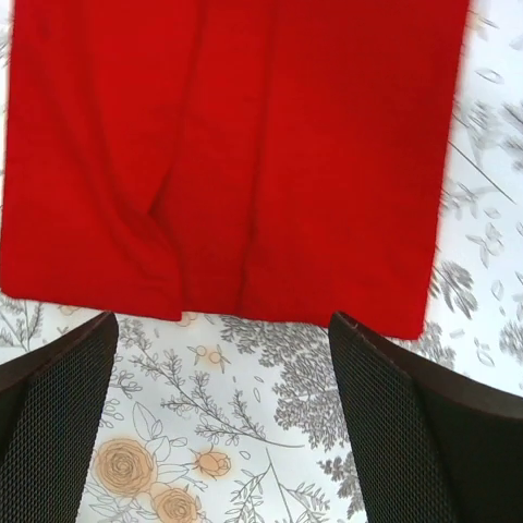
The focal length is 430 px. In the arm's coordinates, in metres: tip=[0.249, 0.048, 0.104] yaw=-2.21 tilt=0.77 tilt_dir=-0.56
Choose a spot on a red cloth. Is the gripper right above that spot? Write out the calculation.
Red cloth: at (227, 157)
Where the gripper would land: (236, 283)
Error right in the picture ≈ -0.006 m
Error up in the picture ≈ 0.068 m
Picture right, in the arm's axes = (cos(yaw), sin(yaw)) = (cos(-2.21), sin(-2.21)) = (-0.597, -0.803)
Picture up, in the arm's axes = (-sin(yaw), cos(yaw)) = (0.803, -0.597)
Move = error right × picture right + error up × picture up = -0.006 × (-0.597, -0.803) + 0.068 × (0.803, -0.597) = (0.058, -0.036) m
Goal = tip + move = (0.249, 0.048) + (0.058, -0.036) = (0.307, 0.012) m
Distance to move = √(0.058² + (-0.036)²) = 0.068 m
Lined up (within 0.02 m)? 0.068 ≥ 0.02, so no
